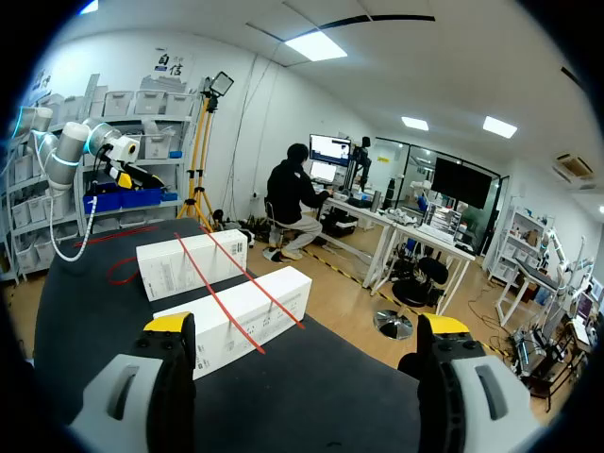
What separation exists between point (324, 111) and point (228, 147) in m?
2.19

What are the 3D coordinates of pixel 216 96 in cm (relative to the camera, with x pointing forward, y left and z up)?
(152.1, 91.1, 135.5)

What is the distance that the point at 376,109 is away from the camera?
11.995 ft

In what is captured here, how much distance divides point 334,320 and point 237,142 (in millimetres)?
2467

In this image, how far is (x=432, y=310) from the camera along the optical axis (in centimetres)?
165.0

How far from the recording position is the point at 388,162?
534.7 cm

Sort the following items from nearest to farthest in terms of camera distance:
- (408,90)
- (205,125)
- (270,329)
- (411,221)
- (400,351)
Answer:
(270,329) < (400,351) < (411,221) < (205,125) < (408,90)

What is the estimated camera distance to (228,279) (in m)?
0.48

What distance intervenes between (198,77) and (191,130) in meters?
0.92

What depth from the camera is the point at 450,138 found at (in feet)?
11.06

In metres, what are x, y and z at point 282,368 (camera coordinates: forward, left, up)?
(0.280, 0.041, -0.235)

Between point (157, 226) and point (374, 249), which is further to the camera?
point (374, 249)

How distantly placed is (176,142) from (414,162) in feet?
18.50

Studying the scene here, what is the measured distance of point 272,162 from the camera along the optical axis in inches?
120.47

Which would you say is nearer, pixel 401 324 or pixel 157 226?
pixel 157 226

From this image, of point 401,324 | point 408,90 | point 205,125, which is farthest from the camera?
point 408,90

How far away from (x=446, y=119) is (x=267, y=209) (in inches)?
140.64

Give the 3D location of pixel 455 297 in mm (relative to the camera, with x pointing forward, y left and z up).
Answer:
(1928, -1913, -861)

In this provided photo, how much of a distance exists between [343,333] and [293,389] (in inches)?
48.21

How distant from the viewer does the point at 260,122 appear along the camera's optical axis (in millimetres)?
2590

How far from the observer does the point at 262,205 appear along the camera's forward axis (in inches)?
126.84

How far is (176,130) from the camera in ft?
5.48

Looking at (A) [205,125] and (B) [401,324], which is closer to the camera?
(B) [401,324]
